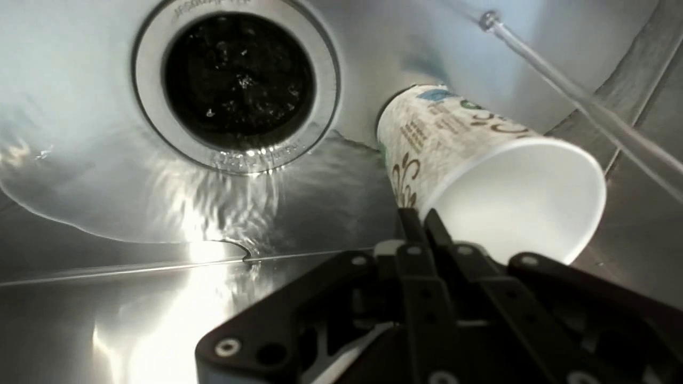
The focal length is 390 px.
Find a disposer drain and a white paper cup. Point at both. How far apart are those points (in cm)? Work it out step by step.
Disposer drain: at (236, 68), depth ≈ 23.8 cm
White paper cup: at (510, 183), depth ≈ 19.3 cm
Gap in the image plane ≈ 16.4 cm
Depth gap = 23.8 - 19.3 = 4.5 cm
Straight-line distance = √(gap in the image plane² + depth gap²) = √(16.4² + 4.5²) = 17.0 cm
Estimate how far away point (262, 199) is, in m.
0.284
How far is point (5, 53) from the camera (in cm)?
20.1
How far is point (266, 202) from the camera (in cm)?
28.7
